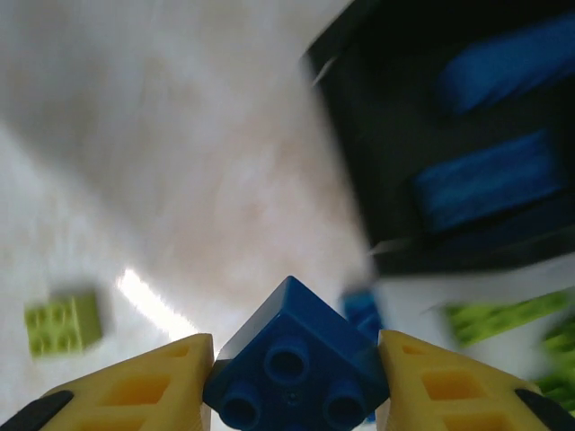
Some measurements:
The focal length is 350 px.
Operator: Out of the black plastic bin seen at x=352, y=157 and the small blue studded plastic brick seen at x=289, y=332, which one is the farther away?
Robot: black plastic bin
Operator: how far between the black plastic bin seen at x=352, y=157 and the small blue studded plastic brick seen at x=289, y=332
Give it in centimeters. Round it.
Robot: 11
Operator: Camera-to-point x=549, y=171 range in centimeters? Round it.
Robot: 17
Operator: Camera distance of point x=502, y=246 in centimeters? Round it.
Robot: 13
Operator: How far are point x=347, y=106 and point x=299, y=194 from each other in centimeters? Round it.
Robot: 6
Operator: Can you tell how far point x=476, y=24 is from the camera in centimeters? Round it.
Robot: 19
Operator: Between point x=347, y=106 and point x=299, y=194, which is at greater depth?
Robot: point x=299, y=194
